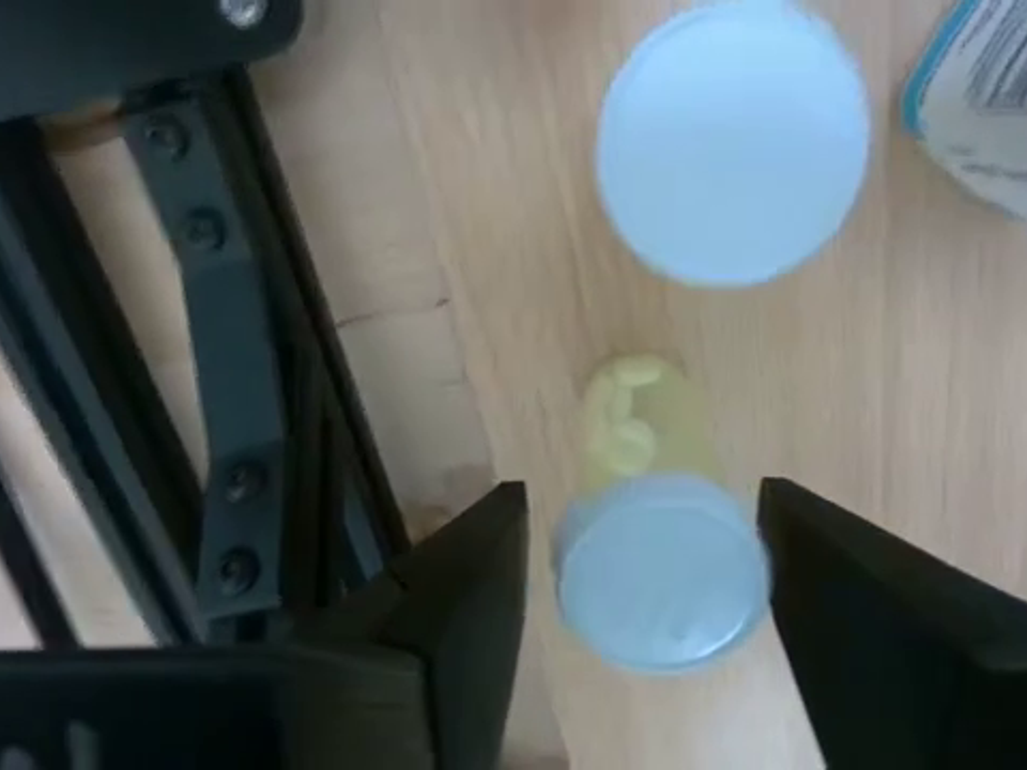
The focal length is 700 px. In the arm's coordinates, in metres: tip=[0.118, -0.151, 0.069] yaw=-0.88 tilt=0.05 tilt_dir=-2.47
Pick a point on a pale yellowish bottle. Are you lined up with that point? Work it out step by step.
Pale yellowish bottle: pixel (660, 555)
Where the gripper would land: (642, 512)
Error right in the picture ≈ 0.000 m
Error up in the picture ≈ 0.011 m, after correcting for the viewing angle (in raw pixels, the point is below the landing spot)
Picture right, in the arm's axes = (cos(yaw), sin(yaw)) = (cos(-0.88), sin(-0.88)) = (0.637, -0.771)
Picture up, in the arm's axes = (-sin(yaw), cos(yaw)) = (0.771, 0.637)
Move = error right × picture right + error up × picture up = 0.000 × (0.637, -0.771) + 0.011 × (0.771, 0.637) = (0.008, 0.007) m
New position = tip + move = (0.118, -0.151) + (0.008, 0.007) = (0.126, -0.144) m
Length of the move = √(0.008² + 0.007²) = 0.011 m
Lined up (within 0.02 m)? 0.011 < 0.02, so yes
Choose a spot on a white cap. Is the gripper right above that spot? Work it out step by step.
White cap: pixel (734, 116)
Where the gripper would land: (642, 512)
Error right in the picture ≈ 0.004 m
Error up in the picture ≈ 0.059 m
Picture right, in the arm's axes = (cos(yaw), sin(yaw)) = (cos(-0.88), sin(-0.88)) = (0.637, -0.771)
Picture up, in the arm's axes = (-sin(yaw), cos(yaw)) = (0.771, 0.637)
Move = error right × picture right + error up × picture up = 0.004 × (0.637, -0.771) + 0.059 × (0.771, 0.637) = (0.048, 0.034) m
New position = tip + move = (0.118, -0.151) + (0.048, 0.034) = (0.166, -0.117) m
Length of the move = √(0.048² + 0.034²) = 0.059 m
Lined up (within 0.02 m)? 0.059 ≥ 0.02, so no
